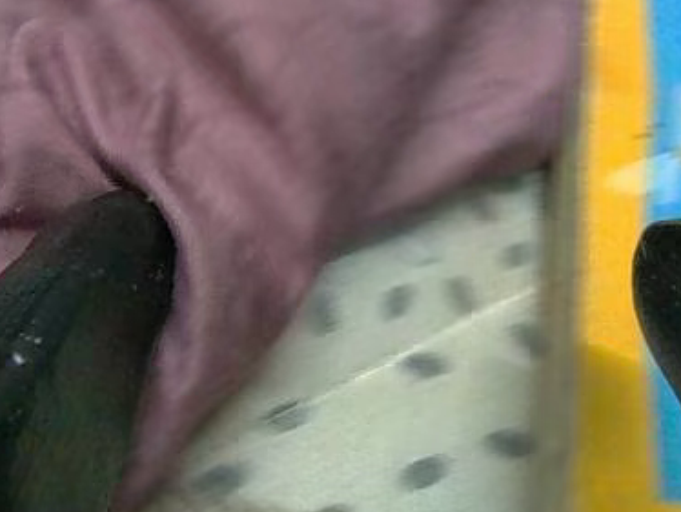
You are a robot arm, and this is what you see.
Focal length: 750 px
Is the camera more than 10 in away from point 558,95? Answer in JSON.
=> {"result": false}
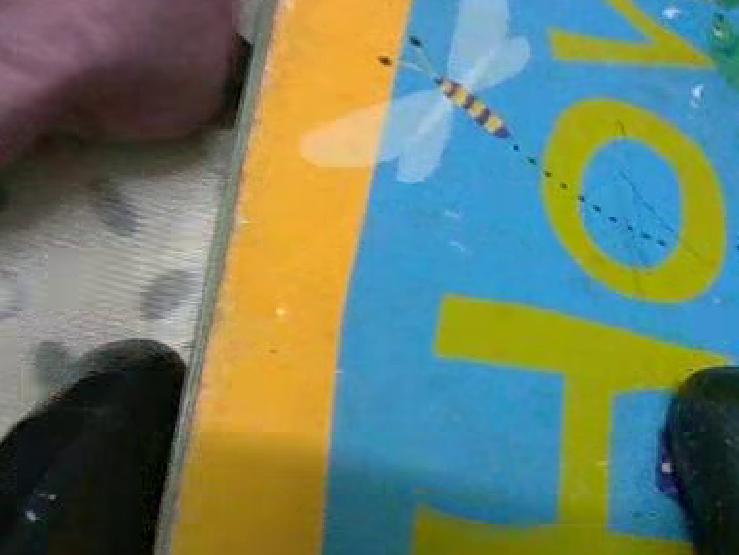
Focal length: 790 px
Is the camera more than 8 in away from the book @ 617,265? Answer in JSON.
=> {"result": false}
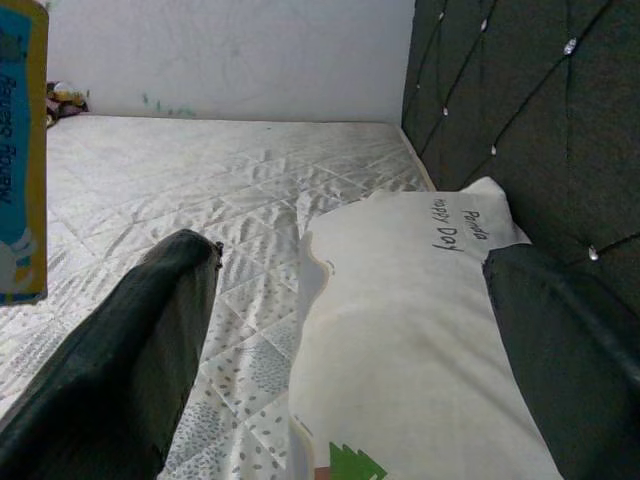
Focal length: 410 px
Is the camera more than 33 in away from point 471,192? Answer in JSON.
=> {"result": false}
